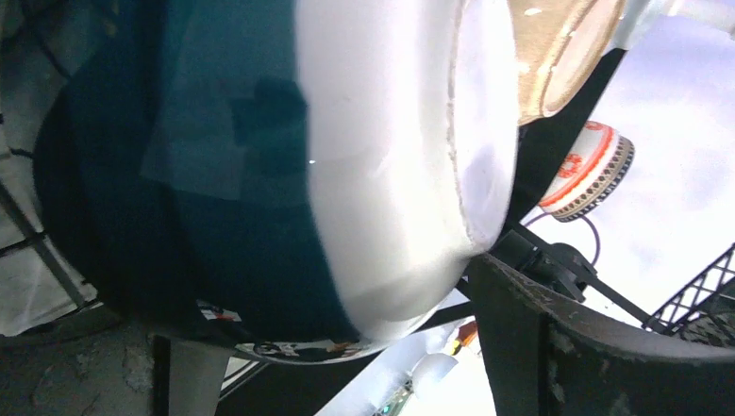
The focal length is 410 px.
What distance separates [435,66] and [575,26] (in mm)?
99

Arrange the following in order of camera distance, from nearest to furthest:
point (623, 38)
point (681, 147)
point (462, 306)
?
point (623, 38)
point (462, 306)
point (681, 147)

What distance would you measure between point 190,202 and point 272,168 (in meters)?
0.015

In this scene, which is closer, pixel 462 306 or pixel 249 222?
pixel 249 222

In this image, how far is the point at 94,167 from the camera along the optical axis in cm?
6.7

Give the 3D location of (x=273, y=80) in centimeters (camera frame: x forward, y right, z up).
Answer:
(6.2, -1.4, 1.9)

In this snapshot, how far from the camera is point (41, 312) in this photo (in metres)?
0.155

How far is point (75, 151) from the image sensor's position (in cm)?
6.6

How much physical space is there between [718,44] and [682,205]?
261mm

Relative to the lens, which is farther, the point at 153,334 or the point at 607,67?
the point at 607,67

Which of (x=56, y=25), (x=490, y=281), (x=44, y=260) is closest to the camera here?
(x=56, y=25)

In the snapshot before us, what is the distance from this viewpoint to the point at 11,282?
0.141m

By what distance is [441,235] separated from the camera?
8.9 centimetres

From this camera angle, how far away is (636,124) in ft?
2.325

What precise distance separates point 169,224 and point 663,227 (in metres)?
0.874

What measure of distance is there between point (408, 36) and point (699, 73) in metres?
0.788

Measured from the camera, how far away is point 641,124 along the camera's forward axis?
70.4 centimetres

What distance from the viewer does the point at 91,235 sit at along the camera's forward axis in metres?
0.072

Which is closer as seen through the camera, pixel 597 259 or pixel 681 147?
pixel 681 147

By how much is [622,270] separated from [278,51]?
913 mm

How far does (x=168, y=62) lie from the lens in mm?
61

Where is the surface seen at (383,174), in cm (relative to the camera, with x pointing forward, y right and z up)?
(7.2, 0.3, 0.6)

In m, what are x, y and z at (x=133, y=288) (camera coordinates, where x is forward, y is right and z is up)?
(0.076, -0.044, -0.015)
